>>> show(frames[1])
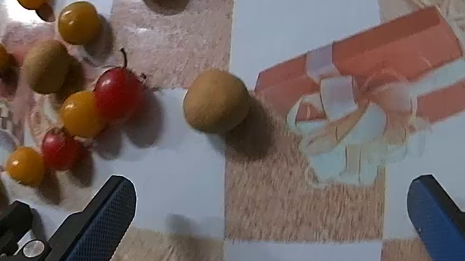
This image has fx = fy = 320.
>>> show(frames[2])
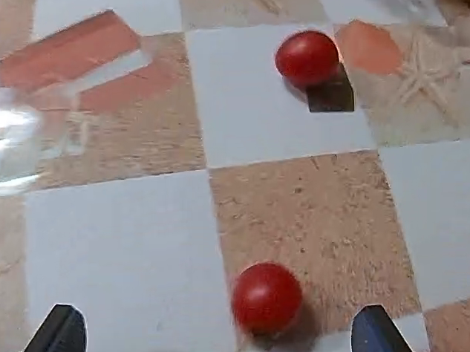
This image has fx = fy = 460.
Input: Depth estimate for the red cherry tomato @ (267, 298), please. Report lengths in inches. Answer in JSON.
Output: {"answer_in": 5.0}
